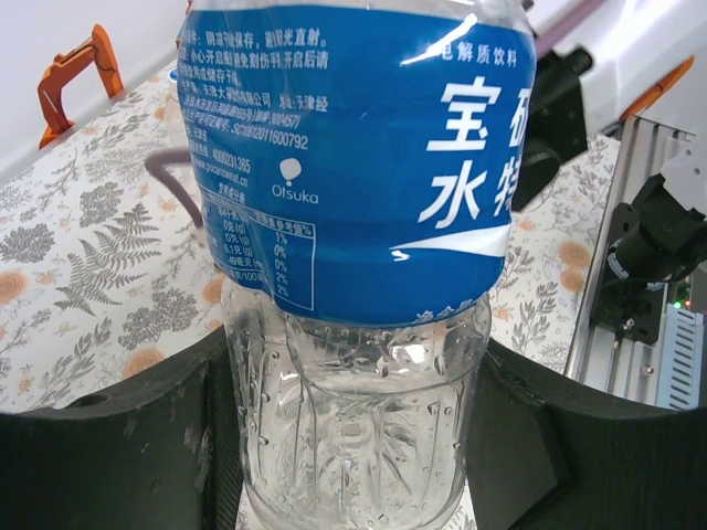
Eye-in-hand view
Checking: how far is the blue-labelled bottle at (354, 199) from my camera right now?
A) 31 mm
B) 16 mm
C) 61 mm
D) 8 mm
C
Which is the far one, the surface at (622, 203) or the surface at (223, 437)?
A) the surface at (622, 203)
B) the surface at (223, 437)
A
Where along the depth axis is the surface at (225, 472), counting from the camera?
A) 61 mm
B) 108 mm
B
The surface at (186, 432): more than 100 mm from the lens or not?
A) No
B) Yes
A
